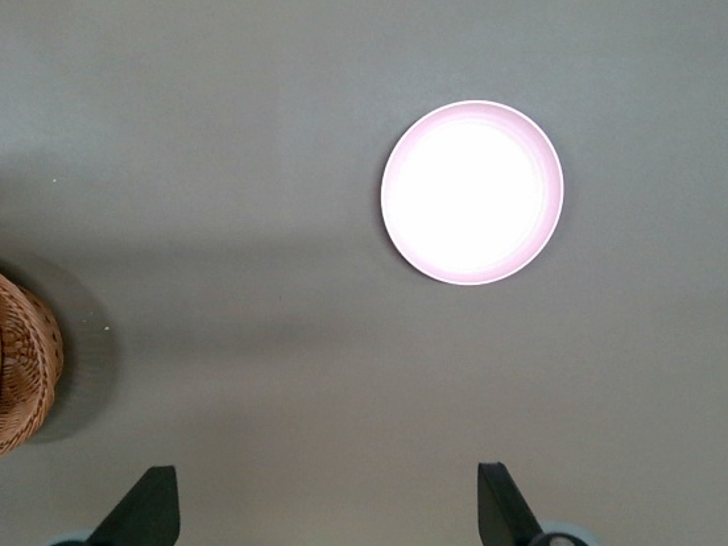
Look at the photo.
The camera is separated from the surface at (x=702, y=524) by 65 cm.
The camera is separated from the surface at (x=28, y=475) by 65 cm.
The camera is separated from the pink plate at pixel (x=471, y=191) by 57 cm.
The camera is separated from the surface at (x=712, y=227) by 58 cm.
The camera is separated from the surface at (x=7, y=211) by 59 cm.
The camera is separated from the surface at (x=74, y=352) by 62 cm.
